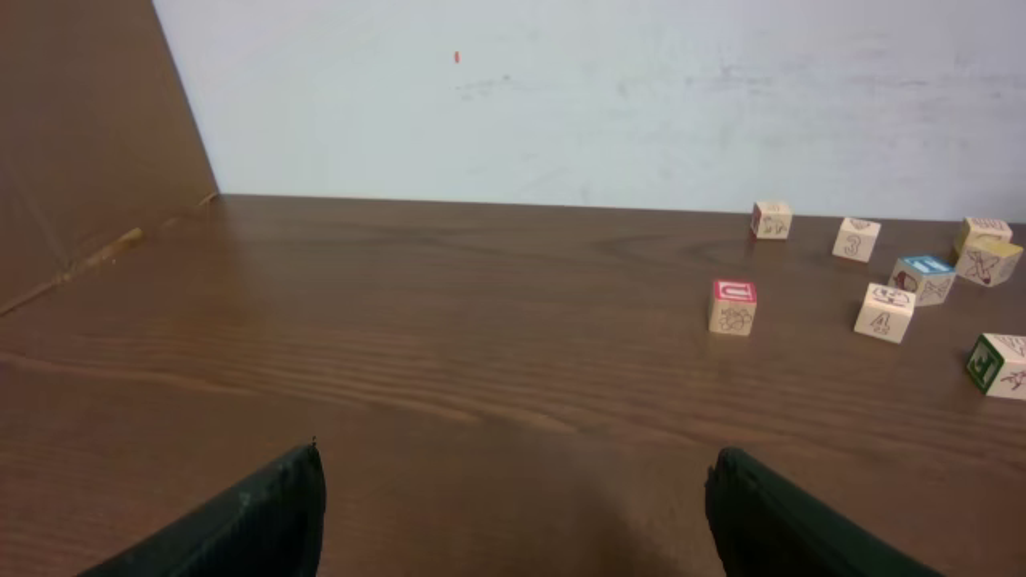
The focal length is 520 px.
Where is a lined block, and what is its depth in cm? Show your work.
Location: (860, 231)
Opposite edges: (850, 258), (862, 220)
Apparent size = sqrt((862 - 850)**2 + (258 - 220)**2) = 40 px
Real size ~ 3.7 cm
Depth = focal length * real size / apparent size = 520 * 3.7 / 40 = 48.1 cm
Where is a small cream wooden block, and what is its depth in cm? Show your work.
Location: (888, 303)
Opposite edges: (878, 336), (892, 289)
Apparent size = sqrt((892 - 878)**2 + (336 - 289)**2) = 49 px
Real size ~ 3.6 cm
Depth = focal length * real size / apparent size = 520 * 3.6 / 49 = 38.2 cm
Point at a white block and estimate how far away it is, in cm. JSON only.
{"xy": [771, 213], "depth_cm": 51.0}
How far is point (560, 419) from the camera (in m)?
0.33
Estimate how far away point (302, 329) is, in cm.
42.3
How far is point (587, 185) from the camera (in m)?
0.59
